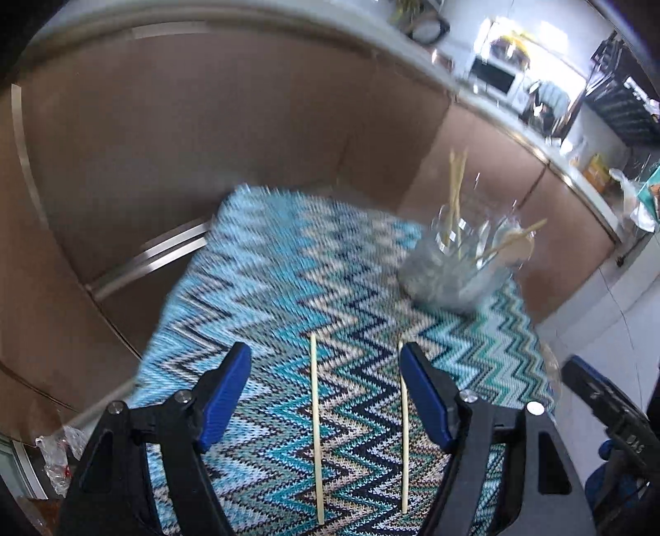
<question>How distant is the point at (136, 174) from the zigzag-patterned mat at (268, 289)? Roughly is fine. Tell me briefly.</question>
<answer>Straight line: 224 mm.</answer>
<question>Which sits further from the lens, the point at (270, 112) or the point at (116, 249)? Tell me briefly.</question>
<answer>Looks like the point at (270, 112).</answer>
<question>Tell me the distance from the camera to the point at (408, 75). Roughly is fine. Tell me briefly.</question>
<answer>Around 454 mm.</answer>
